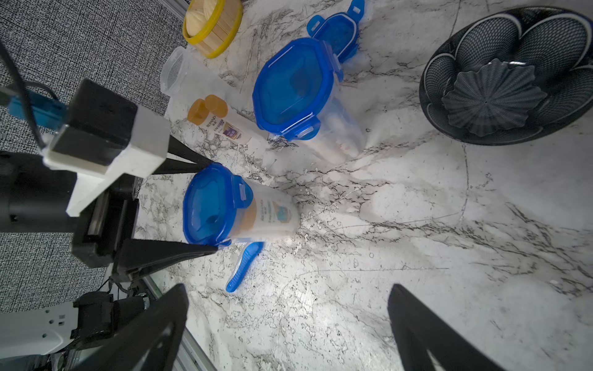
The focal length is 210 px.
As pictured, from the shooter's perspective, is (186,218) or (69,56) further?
(69,56)

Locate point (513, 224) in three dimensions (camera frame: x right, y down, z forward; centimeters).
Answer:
(21.3, 4.0, 19.6)

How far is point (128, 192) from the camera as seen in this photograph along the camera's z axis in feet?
0.616

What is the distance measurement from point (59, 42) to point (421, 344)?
0.858 m

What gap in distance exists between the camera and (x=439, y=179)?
0.235 metres

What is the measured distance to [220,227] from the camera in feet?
0.657

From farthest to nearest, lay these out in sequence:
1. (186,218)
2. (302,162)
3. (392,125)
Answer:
1. (302,162)
2. (392,125)
3. (186,218)

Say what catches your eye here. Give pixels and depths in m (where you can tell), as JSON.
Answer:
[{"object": "blue toothbrush", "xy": [241, 266], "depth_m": 0.350}, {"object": "clear cup", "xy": [289, 225]}, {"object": "dark dish", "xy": [506, 76], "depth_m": 0.205}, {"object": "white bottle", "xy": [269, 212], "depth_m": 0.260}]

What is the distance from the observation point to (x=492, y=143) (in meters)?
0.171

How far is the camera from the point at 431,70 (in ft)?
0.700

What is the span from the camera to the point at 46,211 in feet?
0.499

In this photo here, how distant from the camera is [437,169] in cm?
23.8

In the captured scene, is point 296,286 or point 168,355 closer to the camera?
point 168,355

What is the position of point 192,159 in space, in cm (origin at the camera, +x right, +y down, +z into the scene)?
(-10.3, -2.1, 22.3)

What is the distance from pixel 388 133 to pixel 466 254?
0.152 m

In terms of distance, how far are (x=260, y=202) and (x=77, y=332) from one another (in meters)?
0.454

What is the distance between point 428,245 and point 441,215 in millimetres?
33

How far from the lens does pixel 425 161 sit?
0.246m
